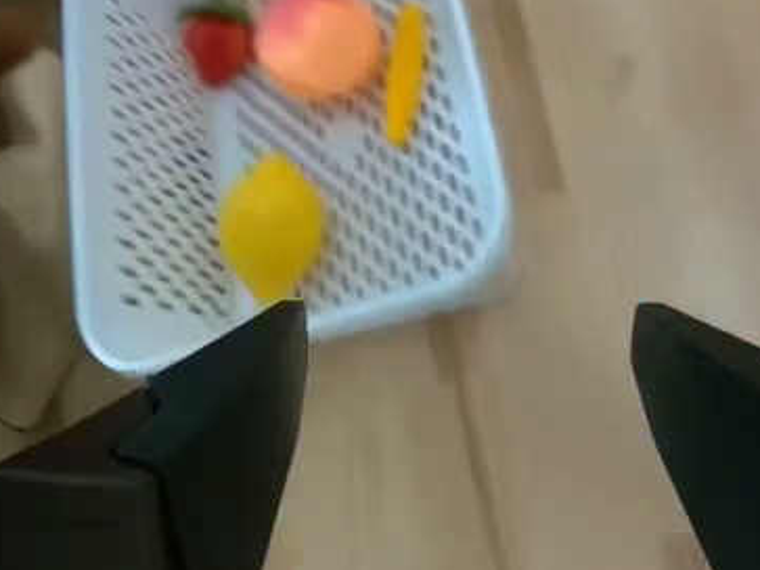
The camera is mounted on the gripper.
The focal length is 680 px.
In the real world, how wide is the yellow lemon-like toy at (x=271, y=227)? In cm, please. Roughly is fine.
5
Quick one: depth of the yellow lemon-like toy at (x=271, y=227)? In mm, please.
271
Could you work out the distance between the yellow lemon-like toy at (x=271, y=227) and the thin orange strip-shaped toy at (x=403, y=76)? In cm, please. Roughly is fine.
9
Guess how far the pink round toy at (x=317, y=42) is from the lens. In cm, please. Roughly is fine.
28
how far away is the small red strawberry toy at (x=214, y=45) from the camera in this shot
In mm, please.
319
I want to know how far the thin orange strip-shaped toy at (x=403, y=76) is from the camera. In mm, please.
295
